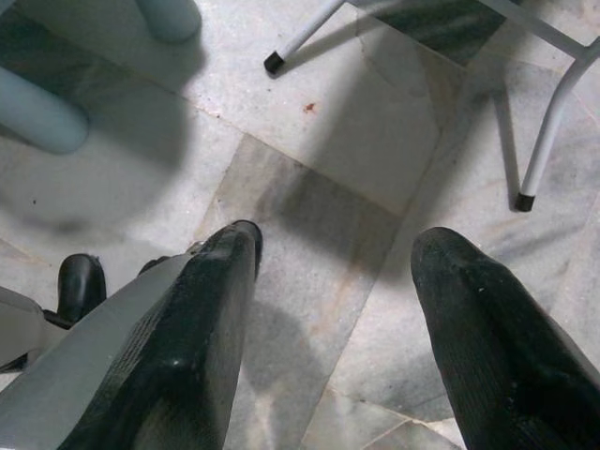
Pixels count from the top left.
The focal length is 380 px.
Can you measure the point at <244, 81> to the tiled floor at pixel <375, 141>?
(A) 166 mm (B) 383 mm (C) 581 mm (D) 252 mm
Answer: D
How distant is the point at <341, 203> from the point at <262, 433>?
(A) 418 mm (B) 297 mm
Answer: A
Find the depth of the point at <287, 197>.
(A) 651 mm (B) 4002 mm (C) 2185 mm (D) 1193 mm
Answer: A
Say how far the point at <346, 130> is from the point at <287, 197>.
(A) 252 mm (B) 157 mm
Answer: B
distance from the point at <344, 224> to the point at <386, 375>?
(A) 275 mm (B) 447 mm (C) 169 mm (D) 727 mm
Answer: A
I'd like the distance from the camera to the point at <341, 203>.
(A) 1250 mm (B) 657 mm
Answer: B
